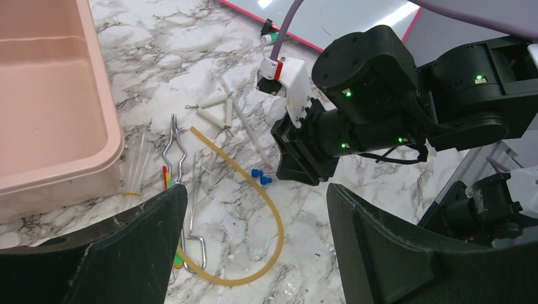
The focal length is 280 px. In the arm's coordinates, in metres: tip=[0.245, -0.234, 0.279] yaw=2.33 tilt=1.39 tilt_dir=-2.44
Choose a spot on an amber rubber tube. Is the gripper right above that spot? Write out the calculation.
Amber rubber tube: pixel (216, 280)
Where the gripper would land: (209, 261)
Gap right in the picture: about 0.011 m
Gap up in the picture: about -0.024 m
Picture right, in the arm's axes = (cos(yaw), sin(yaw)) = (cos(2.33), sin(2.33)) = (-0.688, 0.725)
Picture up, in the arm's axes = (-sin(yaw), cos(yaw)) = (-0.725, -0.688)
Move = gap right * picture right + gap up * picture up = 0.011 * (-0.688, 0.725) + (-0.024) * (-0.725, -0.688) = (0.010, 0.024) m
Target = tip + move = (0.245, -0.234) + (0.010, 0.024) = (0.255, -0.210) m
Length of the move = sqrt(0.010^2 + 0.024^2) = 0.026 m
Lined up (within 0.02 m)? 0.026 >= 0.02, so no
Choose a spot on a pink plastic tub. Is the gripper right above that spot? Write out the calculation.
Pink plastic tub: pixel (60, 130)
Where the gripper would land: (209, 261)
Gap right in the picture: about -0.227 m
Gap up in the picture: about 0.166 m
Picture right, in the arm's axes = (cos(yaw), sin(yaw)) = (cos(2.33), sin(2.33)) = (-0.688, 0.725)
Picture up, in the arm's axes = (-sin(yaw), cos(yaw)) = (-0.725, -0.688)
Move = gap right * picture right + gap up * picture up = -0.227 * (-0.688, 0.725) + 0.166 * (-0.725, -0.688) = (0.036, -0.279) m
Target = tip + move = (0.245, -0.234) + (0.036, -0.279) = (0.281, -0.513) m
Length of the move = sqrt(0.036^2 + (-0.279)^2) = 0.281 m
Lined up (within 0.02 m)? 0.281 >= 0.02, so no
